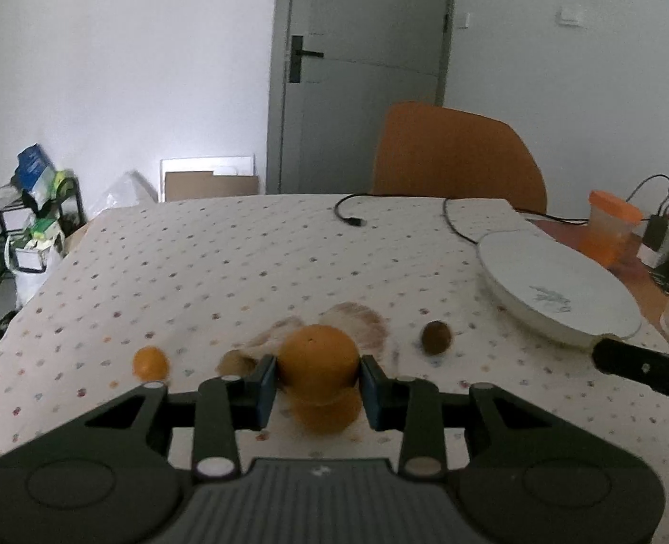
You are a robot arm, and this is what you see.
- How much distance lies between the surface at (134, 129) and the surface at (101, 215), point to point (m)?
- ~1.26 meters
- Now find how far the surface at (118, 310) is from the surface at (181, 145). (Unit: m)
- ~1.47 meters
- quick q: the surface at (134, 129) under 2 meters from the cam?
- yep
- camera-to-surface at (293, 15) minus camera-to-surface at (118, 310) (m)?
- ~1.01 meters
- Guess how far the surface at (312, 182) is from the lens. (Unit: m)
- ~1.71 meters
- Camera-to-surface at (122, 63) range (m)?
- ~1.19 meters
